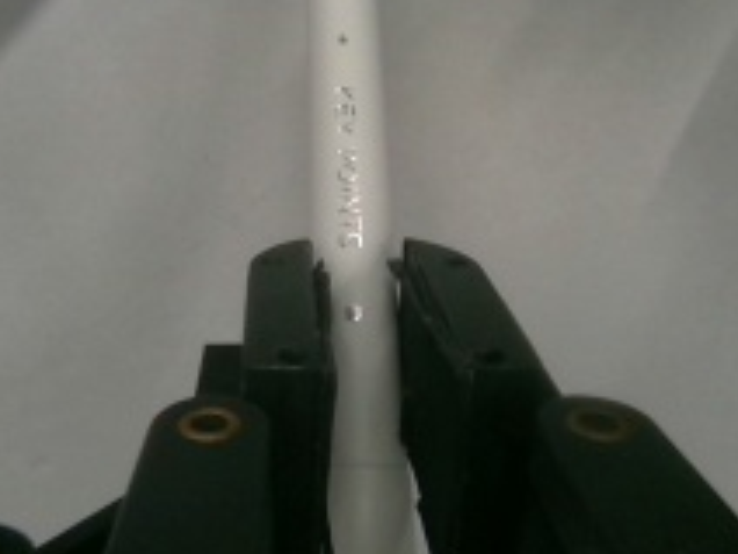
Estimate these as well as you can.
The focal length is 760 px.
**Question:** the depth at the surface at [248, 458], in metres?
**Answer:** 0.066 m

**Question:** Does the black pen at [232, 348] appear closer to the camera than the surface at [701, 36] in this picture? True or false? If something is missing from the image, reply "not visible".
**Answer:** not visible

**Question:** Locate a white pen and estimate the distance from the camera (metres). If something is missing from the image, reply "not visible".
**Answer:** [346, 141], 0.095 m

